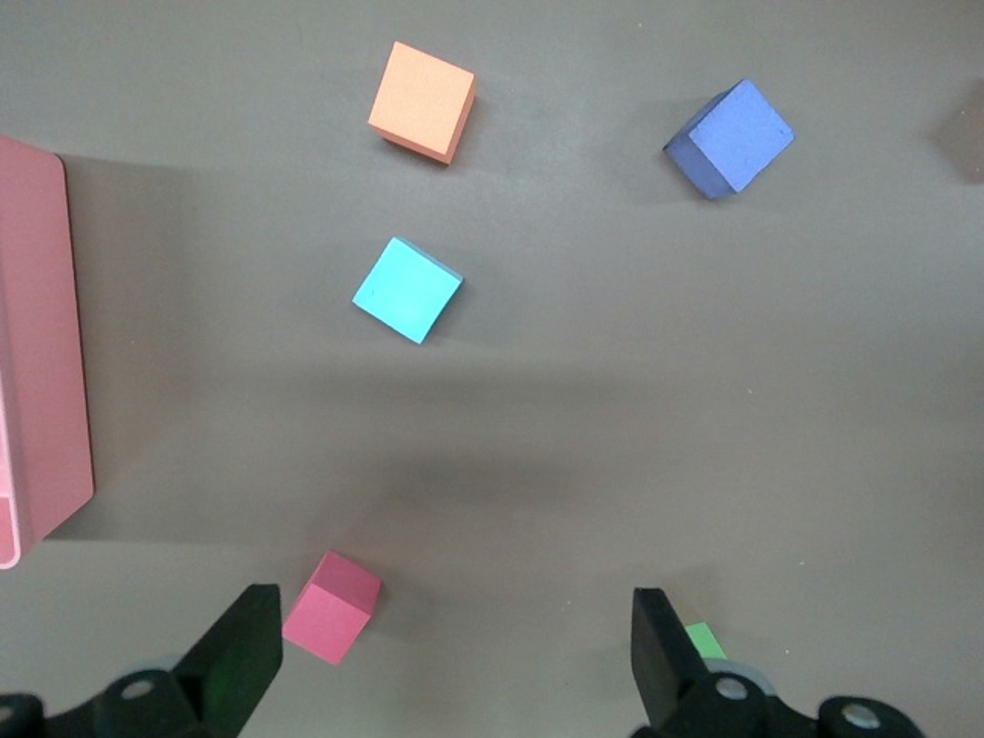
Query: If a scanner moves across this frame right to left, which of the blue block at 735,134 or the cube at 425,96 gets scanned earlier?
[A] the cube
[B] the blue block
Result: B
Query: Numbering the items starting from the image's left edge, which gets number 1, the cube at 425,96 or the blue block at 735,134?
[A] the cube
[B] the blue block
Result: A
